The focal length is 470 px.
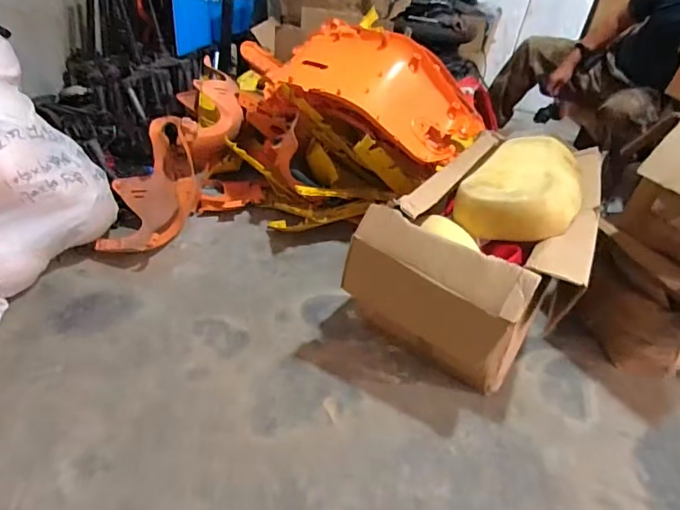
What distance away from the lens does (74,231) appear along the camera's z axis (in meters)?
1.326

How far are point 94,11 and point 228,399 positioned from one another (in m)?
1.351

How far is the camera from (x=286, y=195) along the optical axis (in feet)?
5.423

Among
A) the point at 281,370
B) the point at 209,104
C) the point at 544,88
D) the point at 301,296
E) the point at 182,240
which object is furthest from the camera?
the point at 544,88

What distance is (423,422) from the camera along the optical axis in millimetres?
1126

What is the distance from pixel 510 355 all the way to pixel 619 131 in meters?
1.138

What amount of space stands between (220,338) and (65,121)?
897mm

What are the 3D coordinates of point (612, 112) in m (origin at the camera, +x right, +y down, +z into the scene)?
(1.018, -0.532, 1.755)

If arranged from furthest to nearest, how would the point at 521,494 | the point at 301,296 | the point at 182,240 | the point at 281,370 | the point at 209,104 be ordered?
1. the point at 209,104
2. the point at 182,240
3. the point at 301,296
4. the point at 281,370
5. the point at 521,494

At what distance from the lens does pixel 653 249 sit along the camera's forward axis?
118.2 cm

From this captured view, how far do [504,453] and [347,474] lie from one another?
1.233 ft

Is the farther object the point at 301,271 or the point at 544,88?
the point at 544,88

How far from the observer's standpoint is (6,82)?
1.119m

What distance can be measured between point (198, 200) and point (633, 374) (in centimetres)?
146.0

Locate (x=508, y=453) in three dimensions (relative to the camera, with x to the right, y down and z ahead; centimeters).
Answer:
(39.3, 46.4, 109.8)

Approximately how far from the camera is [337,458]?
1040 mm

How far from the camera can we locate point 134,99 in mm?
1715

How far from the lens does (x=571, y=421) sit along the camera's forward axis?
1194 millimetres

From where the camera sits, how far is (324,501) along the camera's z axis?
3.206 feet

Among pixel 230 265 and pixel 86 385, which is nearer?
pixel 86 385

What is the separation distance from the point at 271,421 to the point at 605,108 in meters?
1.633

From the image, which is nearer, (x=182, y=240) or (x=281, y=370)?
(x=281, y=370)

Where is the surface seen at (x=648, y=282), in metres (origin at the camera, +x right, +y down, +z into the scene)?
(0.783, 0.070, 1.193)
